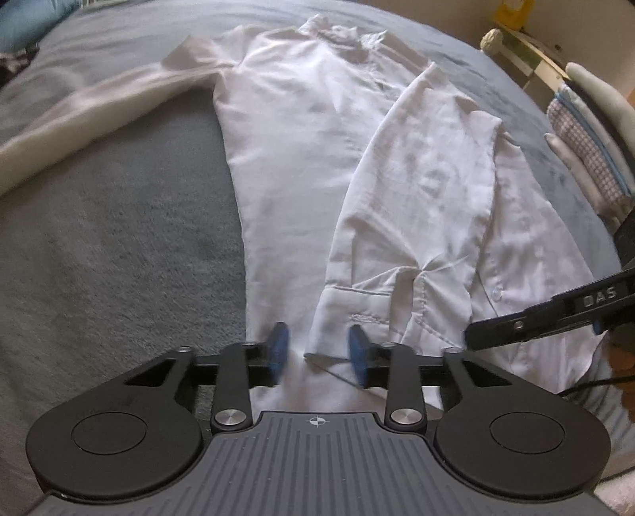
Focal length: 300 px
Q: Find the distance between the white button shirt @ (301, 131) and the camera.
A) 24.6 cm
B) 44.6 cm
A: A)
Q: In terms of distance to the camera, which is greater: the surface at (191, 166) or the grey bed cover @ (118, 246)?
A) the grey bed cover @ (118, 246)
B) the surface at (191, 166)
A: B)
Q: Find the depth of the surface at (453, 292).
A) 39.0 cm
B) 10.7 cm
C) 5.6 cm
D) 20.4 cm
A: D)
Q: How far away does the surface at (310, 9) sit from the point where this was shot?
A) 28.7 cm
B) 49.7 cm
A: B)
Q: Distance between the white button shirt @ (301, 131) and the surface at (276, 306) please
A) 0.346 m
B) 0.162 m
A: B)
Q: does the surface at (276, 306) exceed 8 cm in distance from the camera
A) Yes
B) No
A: A)
